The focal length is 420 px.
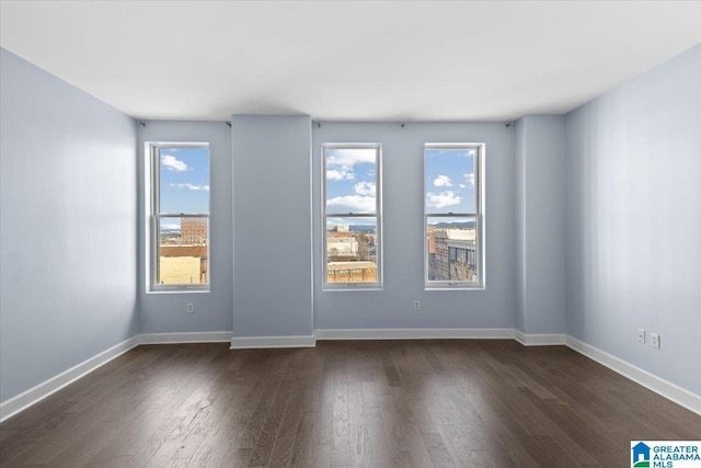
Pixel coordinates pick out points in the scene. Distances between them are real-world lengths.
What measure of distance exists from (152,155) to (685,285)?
575 centimetres

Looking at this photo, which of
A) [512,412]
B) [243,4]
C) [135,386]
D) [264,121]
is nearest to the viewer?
[243,4]

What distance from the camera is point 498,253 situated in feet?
17.7

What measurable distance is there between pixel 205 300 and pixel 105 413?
2173 mm

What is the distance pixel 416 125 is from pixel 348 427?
3810 millimetres

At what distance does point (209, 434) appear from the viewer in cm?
281

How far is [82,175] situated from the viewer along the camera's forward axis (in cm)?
409

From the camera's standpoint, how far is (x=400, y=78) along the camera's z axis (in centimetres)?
378

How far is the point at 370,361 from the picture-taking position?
4.41m

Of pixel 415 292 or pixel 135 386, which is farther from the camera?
pixel 415 292

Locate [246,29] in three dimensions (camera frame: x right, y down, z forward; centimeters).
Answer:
(-71, -140, 286)

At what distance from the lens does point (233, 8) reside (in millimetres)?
2588

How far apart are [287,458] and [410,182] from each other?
145 inches

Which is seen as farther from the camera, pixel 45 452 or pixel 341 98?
pixel 341 98

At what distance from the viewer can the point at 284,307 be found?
16.4 feet

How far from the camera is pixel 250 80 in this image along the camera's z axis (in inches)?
151

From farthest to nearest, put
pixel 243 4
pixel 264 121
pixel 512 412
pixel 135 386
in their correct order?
pixel 264 121 → pixel 135 386 → pixel 512 412 → pixel 243 4

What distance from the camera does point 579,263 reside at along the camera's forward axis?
474 centimetres

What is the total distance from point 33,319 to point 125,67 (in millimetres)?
2200

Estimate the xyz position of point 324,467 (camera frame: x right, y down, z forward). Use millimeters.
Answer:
(-148, 1343, 2404)

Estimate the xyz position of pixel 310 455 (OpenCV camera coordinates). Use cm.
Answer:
(-24, 134, 254)

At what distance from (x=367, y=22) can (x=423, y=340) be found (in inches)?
149

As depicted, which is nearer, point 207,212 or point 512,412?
point 512,412
